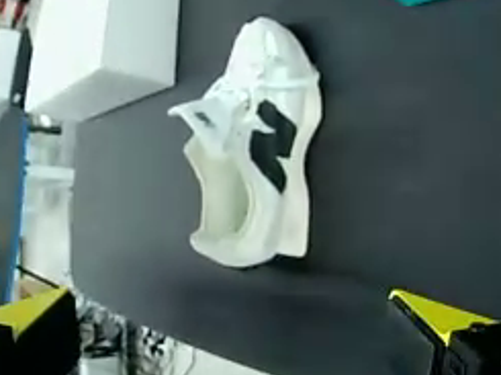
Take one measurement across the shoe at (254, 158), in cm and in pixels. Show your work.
True size ~ 26.0 cm
Opposite edges: (235, 39), (270, 257)
Size in the image = sqrt((270 - 235)**2 + (257 - 39)**2) = 221 px
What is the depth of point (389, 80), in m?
0.424
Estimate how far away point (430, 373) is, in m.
0.078
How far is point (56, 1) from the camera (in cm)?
83.3
